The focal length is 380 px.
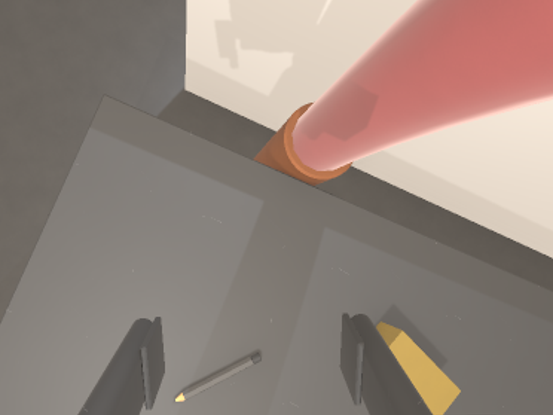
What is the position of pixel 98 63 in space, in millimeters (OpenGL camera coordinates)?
(-468, 377, -979)

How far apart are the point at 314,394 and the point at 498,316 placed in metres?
0.264

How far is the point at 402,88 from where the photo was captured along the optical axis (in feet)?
0.689

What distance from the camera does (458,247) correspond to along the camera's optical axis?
3.926ft

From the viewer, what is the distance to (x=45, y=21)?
955 mm

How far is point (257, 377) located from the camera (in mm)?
414

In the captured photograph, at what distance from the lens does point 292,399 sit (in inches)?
16.58

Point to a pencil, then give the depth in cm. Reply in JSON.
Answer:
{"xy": [219, 377], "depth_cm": 39.4}

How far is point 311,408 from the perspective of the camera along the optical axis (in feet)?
1.397

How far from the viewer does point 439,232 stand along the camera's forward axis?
118.4 centimetres

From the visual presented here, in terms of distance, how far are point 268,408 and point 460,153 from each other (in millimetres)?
670

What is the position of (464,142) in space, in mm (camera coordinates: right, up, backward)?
(373, 128, -778)

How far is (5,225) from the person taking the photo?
0.888 meters

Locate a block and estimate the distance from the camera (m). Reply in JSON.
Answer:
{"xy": [419, 369], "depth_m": 0.411}

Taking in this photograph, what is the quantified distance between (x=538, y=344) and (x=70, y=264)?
1.929 ft
